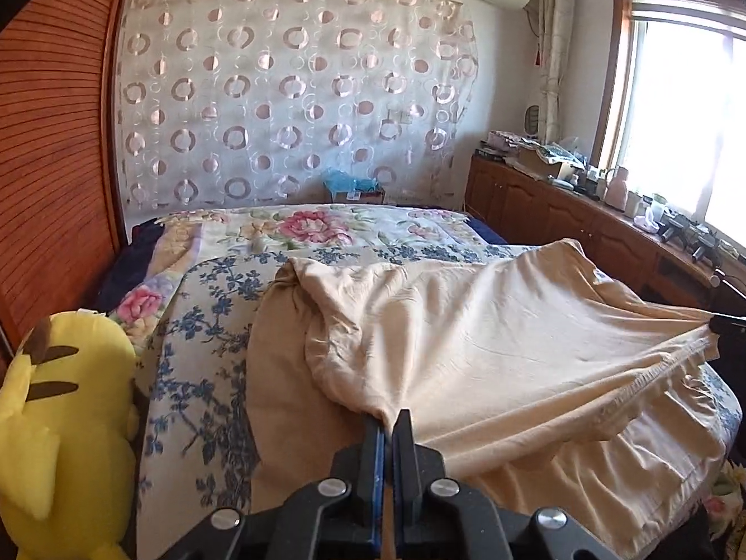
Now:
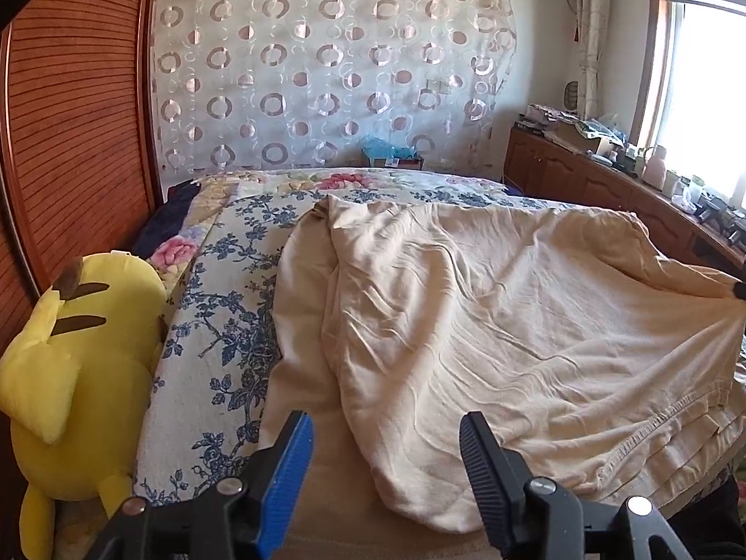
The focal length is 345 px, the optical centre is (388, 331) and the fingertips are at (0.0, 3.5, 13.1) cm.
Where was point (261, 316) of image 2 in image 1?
[235, 409]
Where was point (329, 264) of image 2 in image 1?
[299, 338]
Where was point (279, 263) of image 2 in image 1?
[248, 345]
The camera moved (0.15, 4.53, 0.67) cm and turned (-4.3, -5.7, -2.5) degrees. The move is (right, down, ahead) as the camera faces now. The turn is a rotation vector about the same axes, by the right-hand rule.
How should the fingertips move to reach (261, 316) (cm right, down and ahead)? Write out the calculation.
In image 1: (235, 409)
Lens distortion: too large to triangulate
Depth ≈ 23.5 cm
Right of the camera ≈ -9.1 cm
Down from the camera ≈ -1.0 cm
Offset = (right, down, depth) - fingertips = (-9.1, -1.0, 23.5) - (0.0, 3.5, 13.1) = (-9.1, -4.5, 10.4) cm
Between the fingers? no
